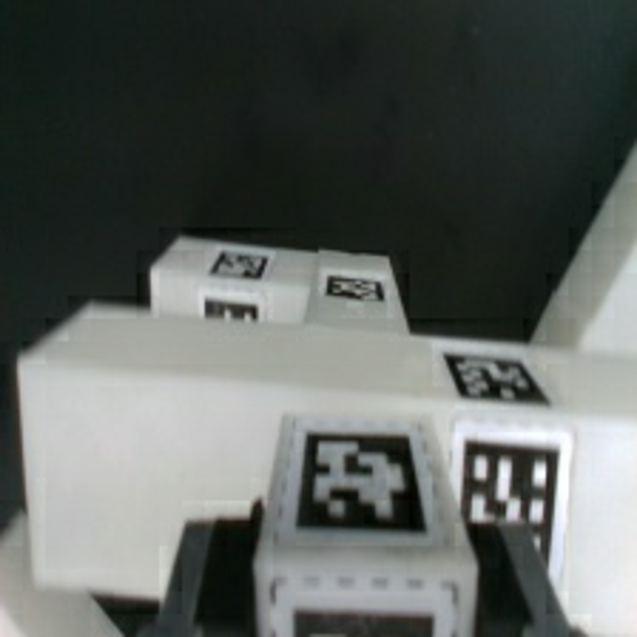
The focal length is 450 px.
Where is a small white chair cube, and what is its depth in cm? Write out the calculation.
Pixel: (194, 277)
Edges: (151, 273), (307, 287)
Apparent span = sqrt((307 - 151)^2 + (287 - 273)^2) = 157 px
Real span: about 5.6 cm
Depth = focal length * real span / apparent span = 450 * 5.6 / 157 = 16.1 cm
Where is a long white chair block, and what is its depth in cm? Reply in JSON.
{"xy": [137, 425], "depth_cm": 10.3}
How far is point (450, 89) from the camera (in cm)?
18.5
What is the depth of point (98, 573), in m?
0.107
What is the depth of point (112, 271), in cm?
20.4
